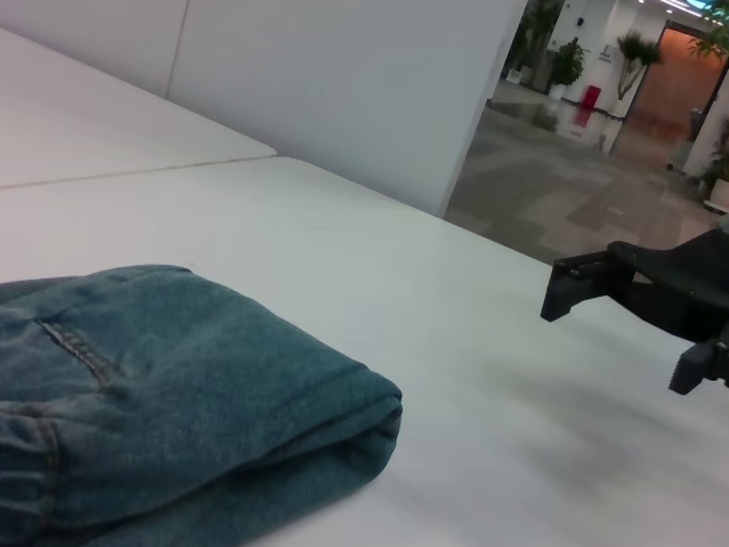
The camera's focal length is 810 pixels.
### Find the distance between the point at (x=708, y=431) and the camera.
58.7 cm.

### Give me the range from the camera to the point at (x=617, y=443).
52.4 cm.

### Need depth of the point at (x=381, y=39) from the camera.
93.7 cm.

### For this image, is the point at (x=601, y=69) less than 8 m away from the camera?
Yep.

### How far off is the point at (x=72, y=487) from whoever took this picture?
28.4 cm.

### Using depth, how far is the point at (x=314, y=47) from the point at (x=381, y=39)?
8.5 cm.

